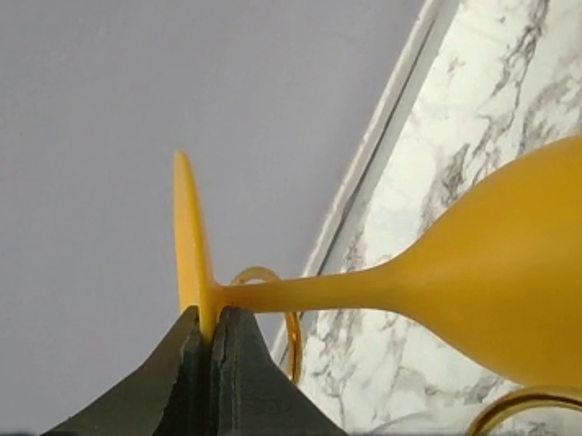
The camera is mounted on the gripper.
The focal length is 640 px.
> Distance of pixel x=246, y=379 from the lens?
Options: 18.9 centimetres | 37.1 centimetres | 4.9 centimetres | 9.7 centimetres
9.7 centimetres
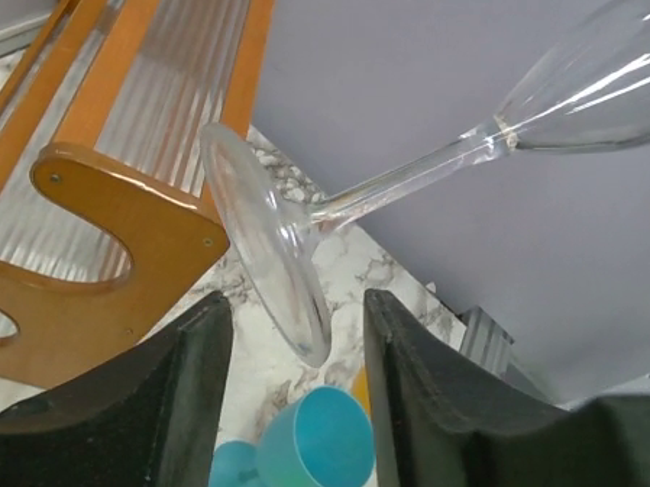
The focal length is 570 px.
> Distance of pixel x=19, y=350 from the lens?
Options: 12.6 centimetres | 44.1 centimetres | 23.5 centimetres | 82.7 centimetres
44.1 centimetres
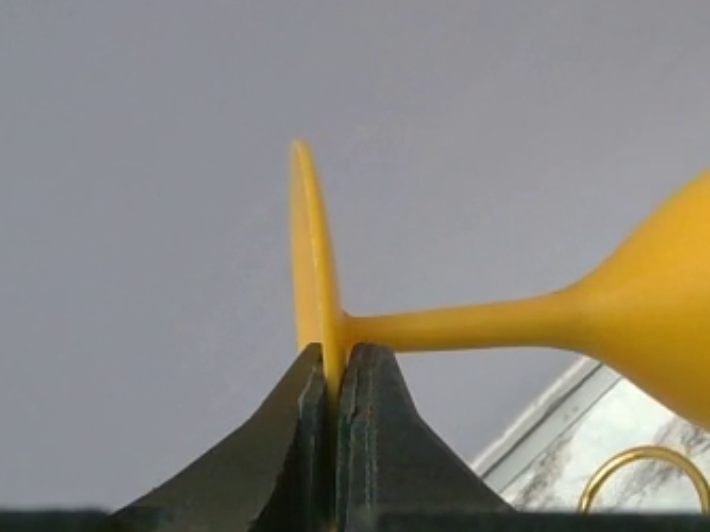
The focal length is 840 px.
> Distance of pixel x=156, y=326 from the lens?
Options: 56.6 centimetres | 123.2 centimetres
56.6 centimetres
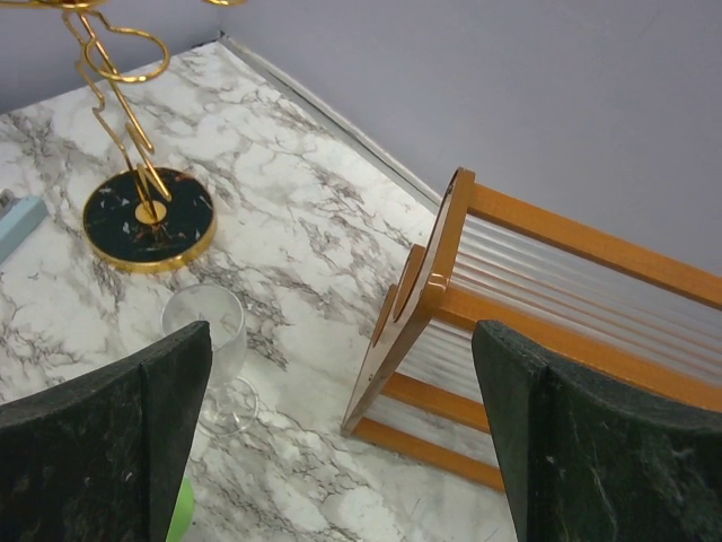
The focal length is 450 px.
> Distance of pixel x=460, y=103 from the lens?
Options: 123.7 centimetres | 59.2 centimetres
59.2 centimetres
